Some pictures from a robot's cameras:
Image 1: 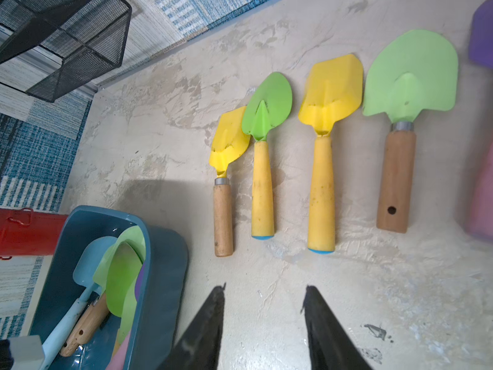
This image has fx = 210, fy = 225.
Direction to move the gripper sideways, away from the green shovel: left.
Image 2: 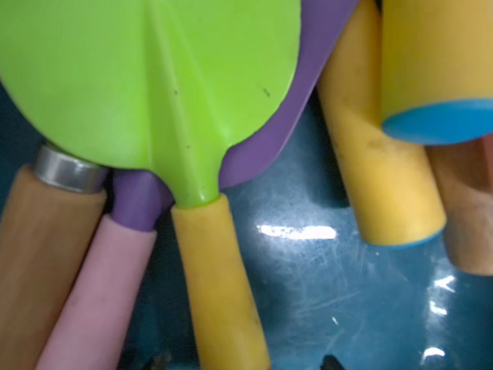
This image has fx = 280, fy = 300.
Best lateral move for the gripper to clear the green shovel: right.
